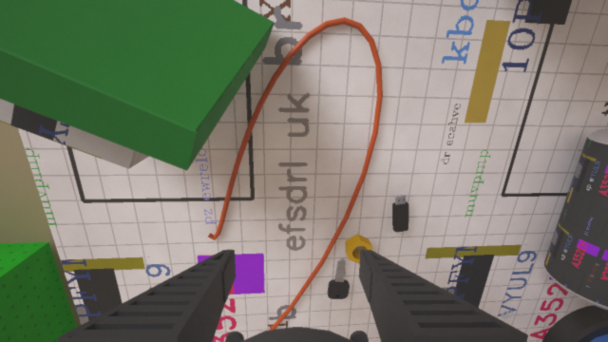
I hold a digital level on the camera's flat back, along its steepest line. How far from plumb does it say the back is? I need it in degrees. 70
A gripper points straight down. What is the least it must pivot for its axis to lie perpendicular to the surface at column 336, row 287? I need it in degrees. 2
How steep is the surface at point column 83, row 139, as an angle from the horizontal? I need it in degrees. 0
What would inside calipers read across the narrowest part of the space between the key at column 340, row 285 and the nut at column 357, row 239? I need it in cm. 0.6
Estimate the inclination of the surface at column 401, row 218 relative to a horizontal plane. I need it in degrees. 2
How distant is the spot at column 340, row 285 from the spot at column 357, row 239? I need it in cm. 4.9
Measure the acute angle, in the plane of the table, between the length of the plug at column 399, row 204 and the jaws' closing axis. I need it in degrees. 82
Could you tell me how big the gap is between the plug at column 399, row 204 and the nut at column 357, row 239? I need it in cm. 2.1
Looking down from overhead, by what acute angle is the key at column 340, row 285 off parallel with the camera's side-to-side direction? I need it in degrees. 85
